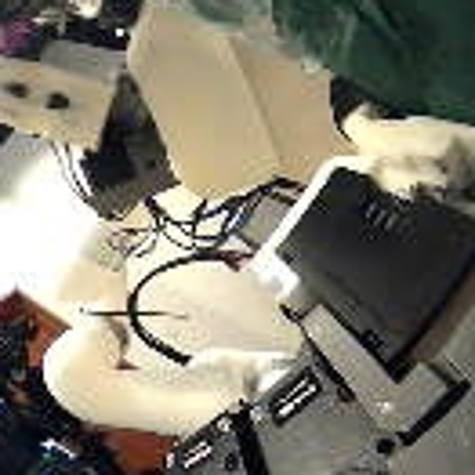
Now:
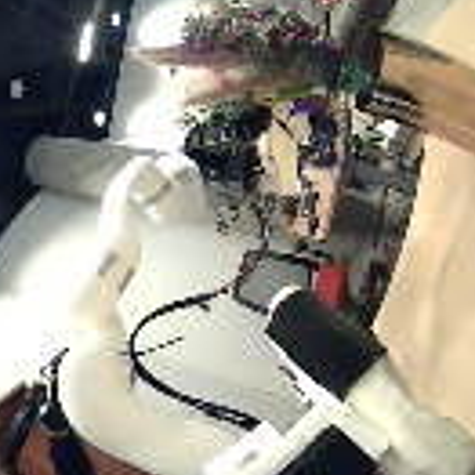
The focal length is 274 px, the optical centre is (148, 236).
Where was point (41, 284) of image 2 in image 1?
[43, 191]
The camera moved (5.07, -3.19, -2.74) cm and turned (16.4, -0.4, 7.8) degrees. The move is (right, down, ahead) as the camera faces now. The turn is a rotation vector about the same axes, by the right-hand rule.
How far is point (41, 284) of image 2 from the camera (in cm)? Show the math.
Same point in image 1: (43, 191)
Lens distortion: small
With the camera's turn undone = (43, 191) rotated by (-16.4, 0.4, -7.8) degrees = (45, 284)
Parallax in x = 45 - 41 = 4 px, too small to triangulate
Estimated depth ≈ 235.5 cm
